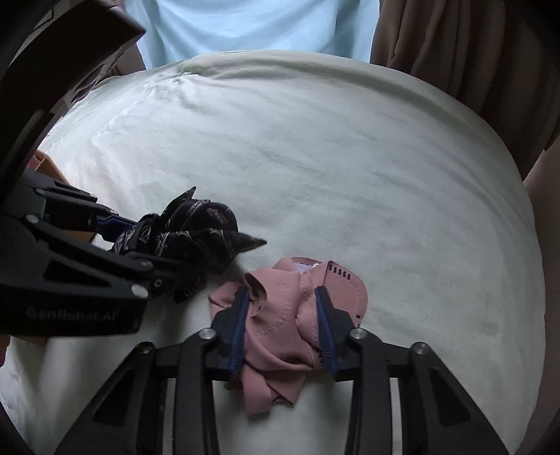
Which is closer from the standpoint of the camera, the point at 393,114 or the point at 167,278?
the point at 167,278

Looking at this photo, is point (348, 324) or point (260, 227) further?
point (260, 227)

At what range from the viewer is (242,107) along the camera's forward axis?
0.246 metres

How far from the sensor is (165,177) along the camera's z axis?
7.08 inches

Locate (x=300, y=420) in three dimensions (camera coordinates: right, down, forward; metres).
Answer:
(0.011, 0.098, 0.083)

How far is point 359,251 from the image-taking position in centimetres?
13.6

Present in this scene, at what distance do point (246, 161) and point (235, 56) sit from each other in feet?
1.195

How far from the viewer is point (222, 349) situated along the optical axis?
7.1cm

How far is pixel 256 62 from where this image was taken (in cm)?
31.4

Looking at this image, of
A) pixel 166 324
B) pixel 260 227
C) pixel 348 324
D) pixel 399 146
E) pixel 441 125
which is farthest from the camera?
pixel 441 125

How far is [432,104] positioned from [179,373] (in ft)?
1.409

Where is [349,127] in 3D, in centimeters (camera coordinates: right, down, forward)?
(7.9, -12.5, 21.3)

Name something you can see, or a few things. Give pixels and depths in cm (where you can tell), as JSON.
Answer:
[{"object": "light blue curtain", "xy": [244, 25]}, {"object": "crumpled pink garment", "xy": [283, 315], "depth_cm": 9.3}, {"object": "sheet", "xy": [350, 157], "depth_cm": 18.5}]

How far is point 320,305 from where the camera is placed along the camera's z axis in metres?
0.098

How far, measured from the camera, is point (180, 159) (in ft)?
0.634

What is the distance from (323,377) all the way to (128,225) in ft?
0.482

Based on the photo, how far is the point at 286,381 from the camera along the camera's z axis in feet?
0.295

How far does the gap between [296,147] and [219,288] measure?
0.147m
